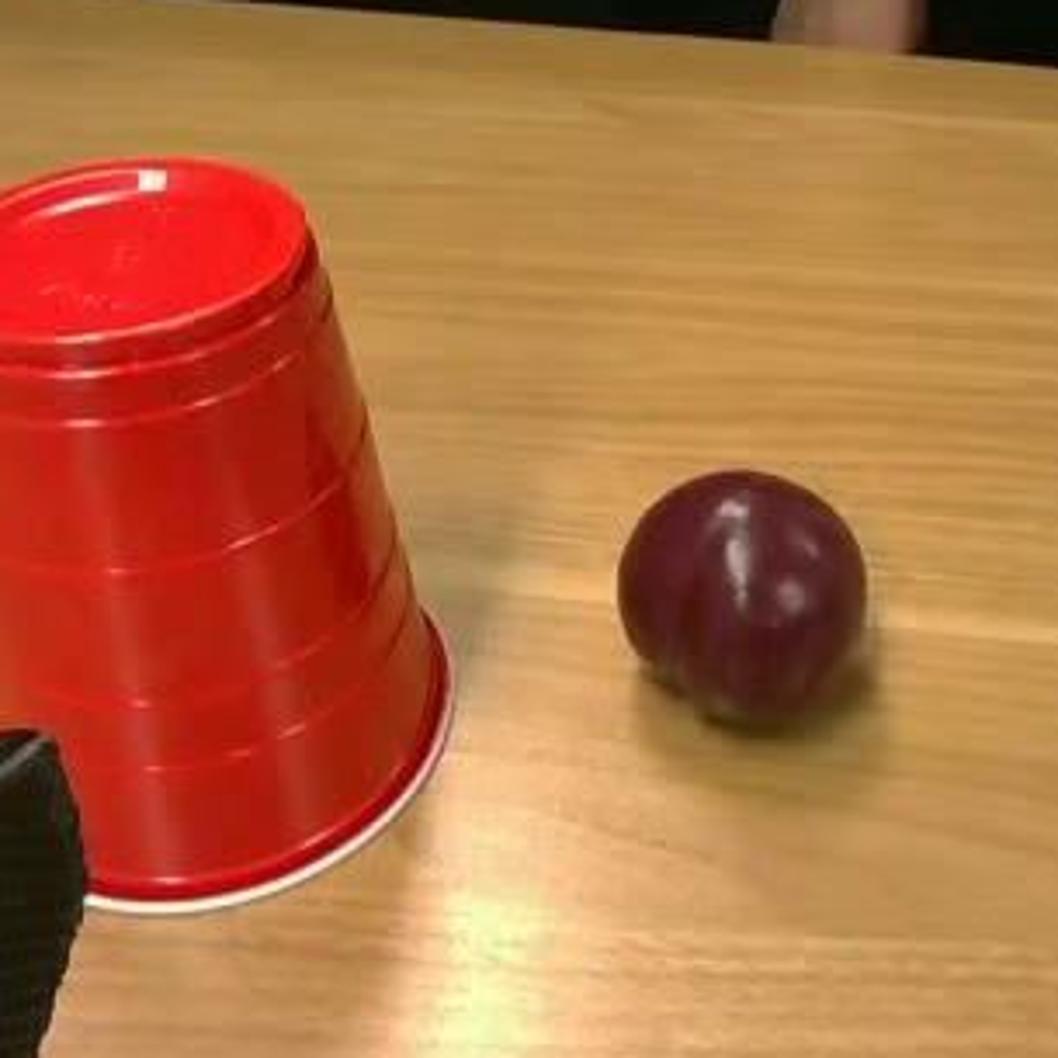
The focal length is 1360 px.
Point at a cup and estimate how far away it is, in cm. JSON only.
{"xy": [189, 594], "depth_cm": 22.3}
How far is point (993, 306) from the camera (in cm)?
43.5
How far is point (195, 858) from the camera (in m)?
0.244
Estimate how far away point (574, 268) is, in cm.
44.1
